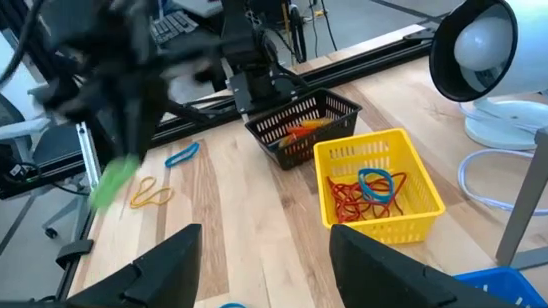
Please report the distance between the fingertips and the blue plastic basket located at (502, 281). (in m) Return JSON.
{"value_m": 0.247}
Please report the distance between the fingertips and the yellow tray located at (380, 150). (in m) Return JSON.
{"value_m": 0.374}
